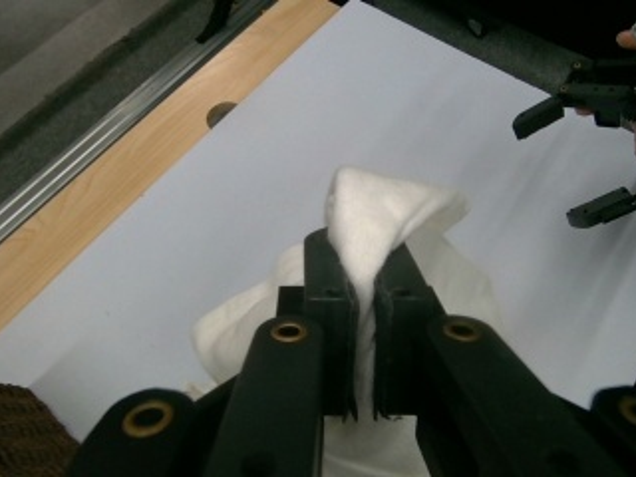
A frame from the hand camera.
(1) The cloth at column 382, row 219 — depth? Measure in centimetres. Don't use digits.
Solution: eleven centimetres
(2) Calculate the distance from the cloth at column 382, row 219 to the spot at pixel column 372, row 84. Measure in centimetres. Don't use digits.
Solution: forty-six centimetres
(3) Is it the spot at pixel column 372, row 84 or the spot at pixel column 70, row 94 that's closer to the camera?
Solution: the spot at pixel column 372, row 84
(4) From this vantage point, how far off is the spot at pixel column 539, row 191? Measure in centimetres. Don't use digits.
Solution: forty-seven centimetres
(5) depth check: the spot at pixel column 122, row 80 vs the spot at pixel column 285, row 364, which is farther
Solution: the spot at pixel column 122, row 80
